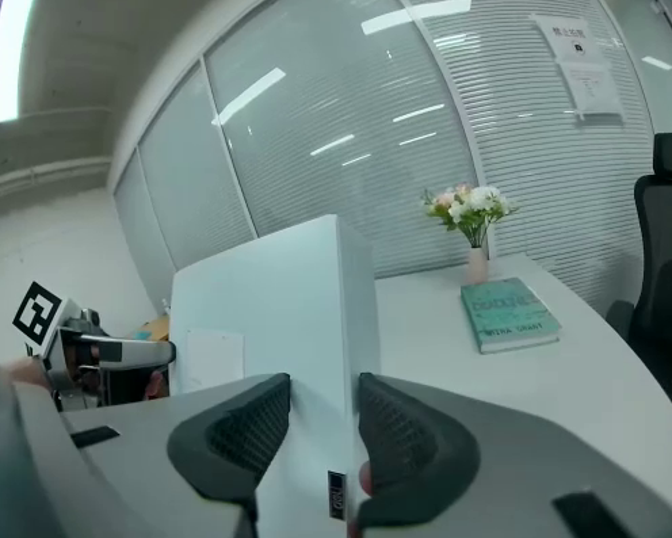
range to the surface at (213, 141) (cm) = 102
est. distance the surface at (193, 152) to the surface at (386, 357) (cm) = 160
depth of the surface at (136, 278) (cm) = 196
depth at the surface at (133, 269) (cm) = 195
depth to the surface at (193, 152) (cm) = 110
